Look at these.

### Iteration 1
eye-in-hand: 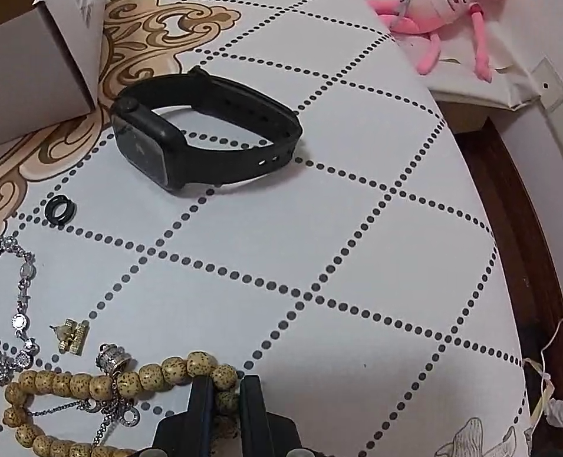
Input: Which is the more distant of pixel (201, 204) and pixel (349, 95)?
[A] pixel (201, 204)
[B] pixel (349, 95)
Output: B
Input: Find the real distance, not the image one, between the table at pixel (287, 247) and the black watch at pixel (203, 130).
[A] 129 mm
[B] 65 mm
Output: B
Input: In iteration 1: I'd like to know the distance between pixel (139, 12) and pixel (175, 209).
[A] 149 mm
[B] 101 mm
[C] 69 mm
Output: A
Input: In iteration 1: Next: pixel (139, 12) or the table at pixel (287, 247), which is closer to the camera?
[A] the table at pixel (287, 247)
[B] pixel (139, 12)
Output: A

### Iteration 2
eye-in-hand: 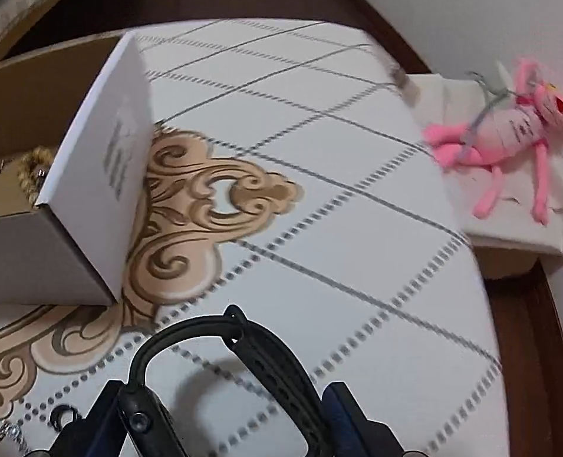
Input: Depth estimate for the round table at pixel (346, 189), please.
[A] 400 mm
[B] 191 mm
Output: B
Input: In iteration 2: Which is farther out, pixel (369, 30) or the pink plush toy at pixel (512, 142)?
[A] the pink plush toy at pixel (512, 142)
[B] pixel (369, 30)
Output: B

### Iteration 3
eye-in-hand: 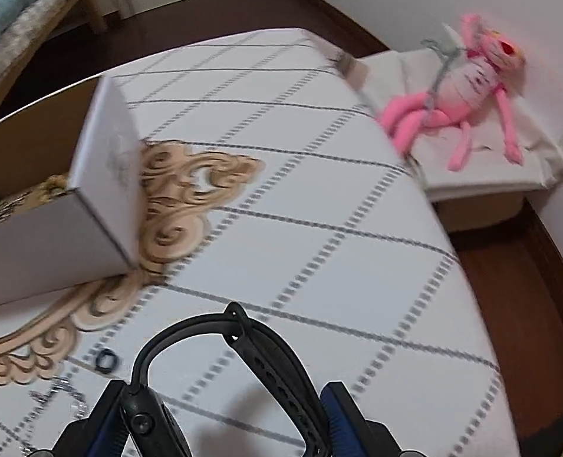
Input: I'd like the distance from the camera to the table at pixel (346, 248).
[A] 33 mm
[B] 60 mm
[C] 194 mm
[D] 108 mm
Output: C
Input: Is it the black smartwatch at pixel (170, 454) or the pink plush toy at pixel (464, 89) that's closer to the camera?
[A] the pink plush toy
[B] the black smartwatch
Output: B
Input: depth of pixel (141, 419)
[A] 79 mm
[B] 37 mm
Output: A
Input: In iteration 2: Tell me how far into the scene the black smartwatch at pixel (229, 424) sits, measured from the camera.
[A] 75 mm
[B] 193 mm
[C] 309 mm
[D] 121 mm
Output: D

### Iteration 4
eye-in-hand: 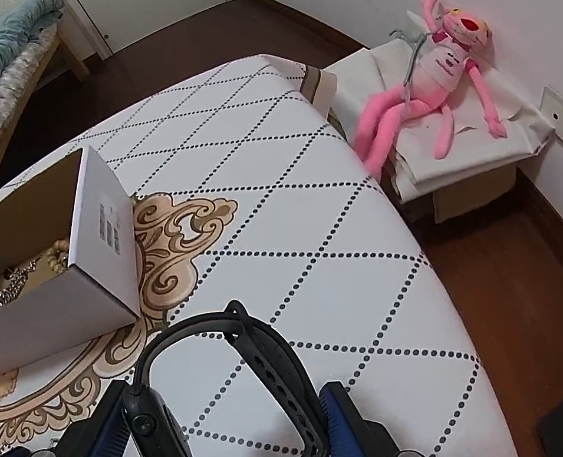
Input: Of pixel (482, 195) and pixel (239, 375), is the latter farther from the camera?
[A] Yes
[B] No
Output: B

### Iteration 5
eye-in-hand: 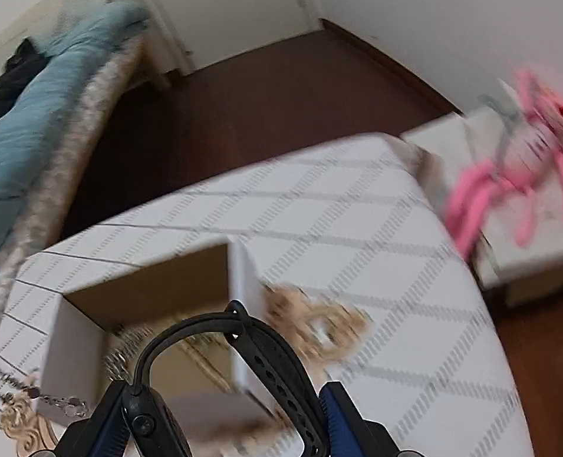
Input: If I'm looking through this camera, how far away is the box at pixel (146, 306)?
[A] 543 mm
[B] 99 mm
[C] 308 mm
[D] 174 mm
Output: C

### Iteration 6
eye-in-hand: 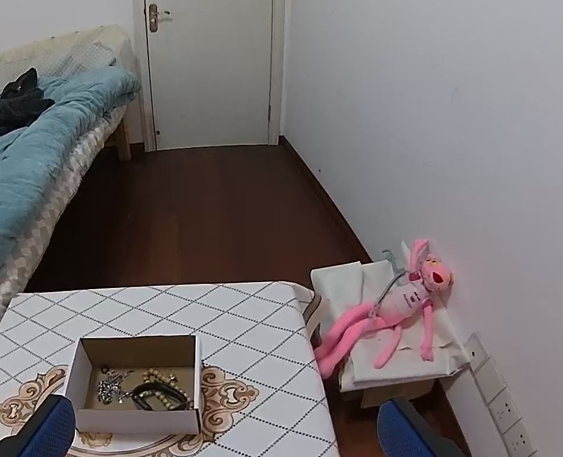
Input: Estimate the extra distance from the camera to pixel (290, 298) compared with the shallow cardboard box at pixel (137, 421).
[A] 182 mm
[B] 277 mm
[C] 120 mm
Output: B
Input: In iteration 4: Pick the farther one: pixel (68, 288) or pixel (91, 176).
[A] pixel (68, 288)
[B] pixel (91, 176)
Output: B
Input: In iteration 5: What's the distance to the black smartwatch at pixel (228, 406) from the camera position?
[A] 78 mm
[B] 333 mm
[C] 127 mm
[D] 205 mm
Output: D
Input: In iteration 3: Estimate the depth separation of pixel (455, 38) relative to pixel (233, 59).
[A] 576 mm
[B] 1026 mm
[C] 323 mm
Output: C
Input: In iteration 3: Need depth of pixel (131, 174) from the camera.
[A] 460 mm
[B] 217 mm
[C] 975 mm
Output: B
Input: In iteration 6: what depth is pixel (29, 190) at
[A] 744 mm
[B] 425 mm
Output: A
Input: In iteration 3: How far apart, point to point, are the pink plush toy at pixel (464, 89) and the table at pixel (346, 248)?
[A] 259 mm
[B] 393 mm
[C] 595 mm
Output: C
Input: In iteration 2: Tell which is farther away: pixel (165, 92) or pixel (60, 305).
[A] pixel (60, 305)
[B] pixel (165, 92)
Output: B
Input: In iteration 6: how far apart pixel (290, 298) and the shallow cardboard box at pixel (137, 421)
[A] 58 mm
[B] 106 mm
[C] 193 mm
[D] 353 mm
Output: D
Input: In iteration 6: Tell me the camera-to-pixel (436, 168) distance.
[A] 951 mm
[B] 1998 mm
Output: A
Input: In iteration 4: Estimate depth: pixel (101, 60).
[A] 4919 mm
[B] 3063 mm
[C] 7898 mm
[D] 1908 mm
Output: D
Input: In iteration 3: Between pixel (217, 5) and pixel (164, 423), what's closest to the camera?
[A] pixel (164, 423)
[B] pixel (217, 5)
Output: A
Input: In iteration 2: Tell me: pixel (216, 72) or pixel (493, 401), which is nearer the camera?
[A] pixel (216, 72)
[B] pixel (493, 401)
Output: B
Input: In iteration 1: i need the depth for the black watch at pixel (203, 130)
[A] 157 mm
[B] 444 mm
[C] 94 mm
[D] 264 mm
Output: A
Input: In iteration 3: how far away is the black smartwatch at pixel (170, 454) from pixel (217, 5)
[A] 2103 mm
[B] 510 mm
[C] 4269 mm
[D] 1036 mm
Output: A
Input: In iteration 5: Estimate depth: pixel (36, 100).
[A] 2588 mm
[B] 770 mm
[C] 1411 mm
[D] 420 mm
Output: B
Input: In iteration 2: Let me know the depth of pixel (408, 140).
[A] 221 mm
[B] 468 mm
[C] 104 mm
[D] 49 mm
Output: A
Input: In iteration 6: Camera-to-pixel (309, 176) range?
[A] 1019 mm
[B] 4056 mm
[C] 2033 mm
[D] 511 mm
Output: C
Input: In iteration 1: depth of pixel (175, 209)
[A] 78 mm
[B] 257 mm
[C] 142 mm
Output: C
